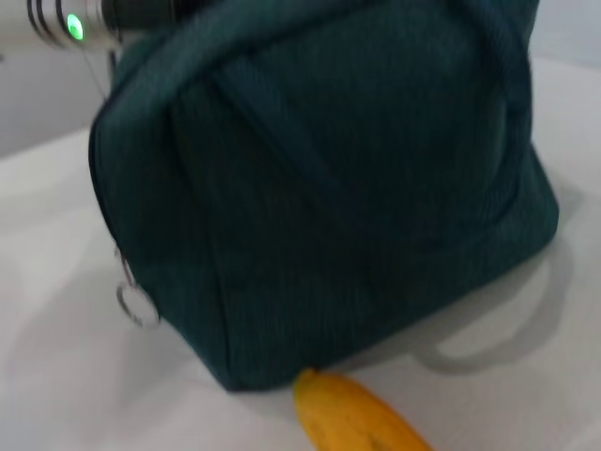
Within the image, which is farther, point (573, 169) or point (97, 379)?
point (573, 169)

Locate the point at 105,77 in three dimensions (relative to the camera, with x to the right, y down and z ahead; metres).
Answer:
(-0.516, -0.387, 1.471)

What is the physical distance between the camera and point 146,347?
1.240 ft

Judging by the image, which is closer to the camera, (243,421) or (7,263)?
(243,421)

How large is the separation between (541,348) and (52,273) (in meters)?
0.37

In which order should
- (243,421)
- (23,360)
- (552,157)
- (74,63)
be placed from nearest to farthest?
(243,421) < (23,360) < (552,157) < (74,63)

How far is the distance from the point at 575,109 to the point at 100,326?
443 millimetres

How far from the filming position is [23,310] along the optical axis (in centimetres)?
43.0

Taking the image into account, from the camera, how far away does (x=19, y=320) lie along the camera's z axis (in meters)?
0.42

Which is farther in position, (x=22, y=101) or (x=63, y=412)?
(x=22, y=101)

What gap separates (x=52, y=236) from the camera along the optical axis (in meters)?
0.52

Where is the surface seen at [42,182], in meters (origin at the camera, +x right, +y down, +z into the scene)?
(-0.282, -0.049, 0.613)

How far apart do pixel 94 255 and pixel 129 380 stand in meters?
0.16

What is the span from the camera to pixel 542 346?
0.32m

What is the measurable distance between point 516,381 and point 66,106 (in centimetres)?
143.3

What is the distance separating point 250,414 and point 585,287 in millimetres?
216

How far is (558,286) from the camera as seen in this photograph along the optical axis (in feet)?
1.17

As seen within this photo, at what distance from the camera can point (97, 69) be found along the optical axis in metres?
1.45

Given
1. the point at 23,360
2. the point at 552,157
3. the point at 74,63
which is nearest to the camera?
the point at 23,360

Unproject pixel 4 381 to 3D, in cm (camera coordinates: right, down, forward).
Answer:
(-19.6, 9.9, 37.1)

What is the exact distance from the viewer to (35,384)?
1.194 feet

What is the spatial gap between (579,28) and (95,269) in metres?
0.51

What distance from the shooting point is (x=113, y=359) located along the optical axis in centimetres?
37.3
